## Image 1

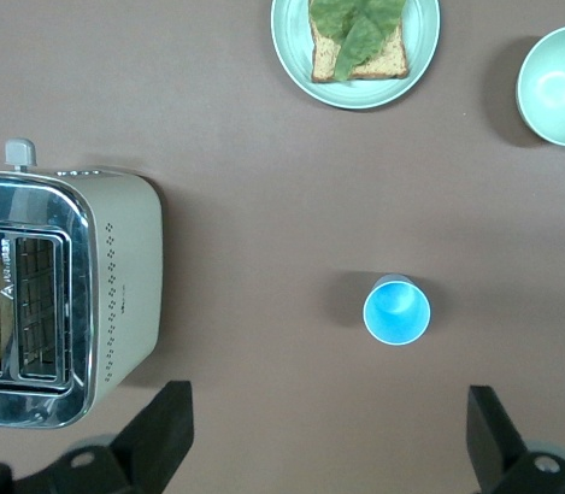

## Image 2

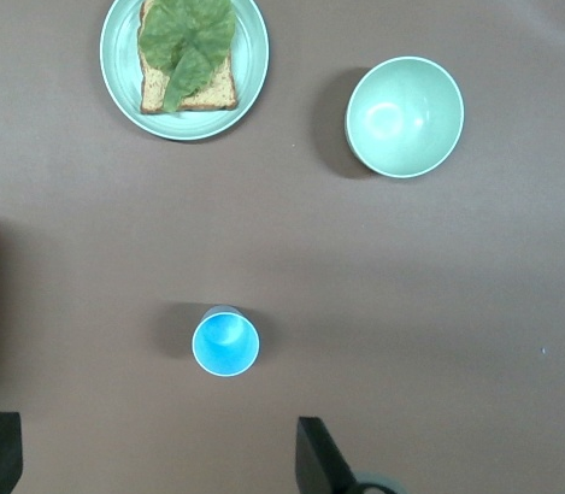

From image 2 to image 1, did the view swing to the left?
Yes.

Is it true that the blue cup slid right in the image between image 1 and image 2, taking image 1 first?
No.

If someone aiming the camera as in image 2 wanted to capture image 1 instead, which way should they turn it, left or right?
Left.

